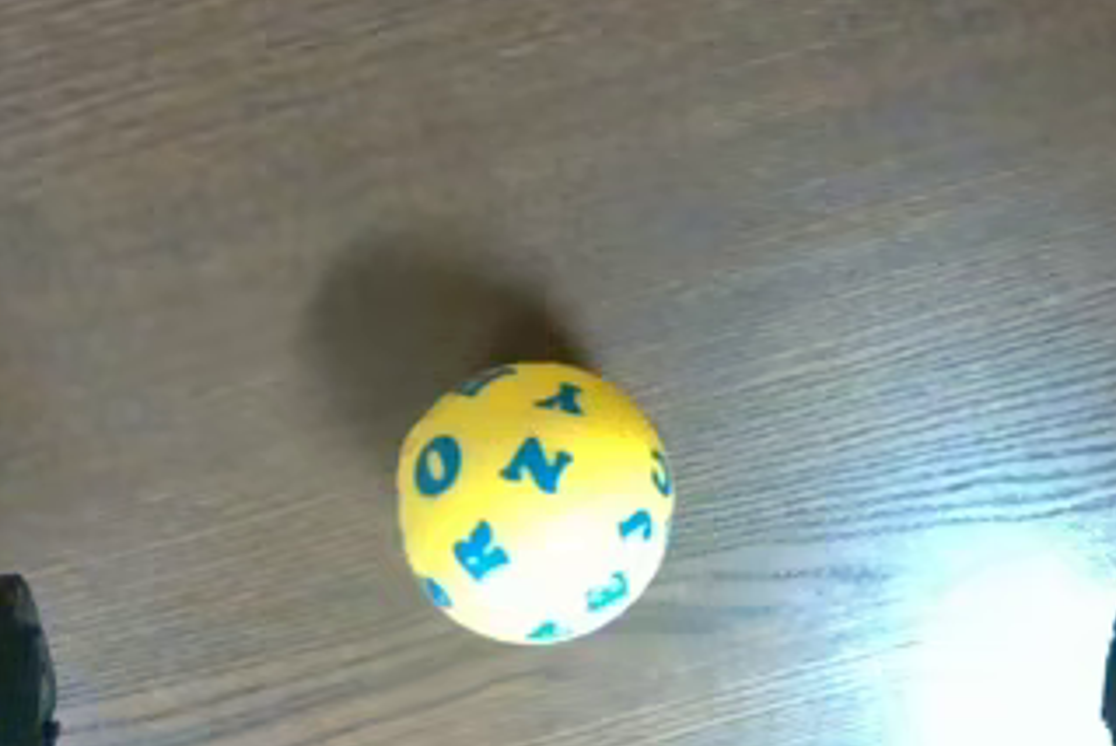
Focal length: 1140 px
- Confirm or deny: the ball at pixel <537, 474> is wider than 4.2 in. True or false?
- False.
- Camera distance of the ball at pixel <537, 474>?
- 0.25 m.
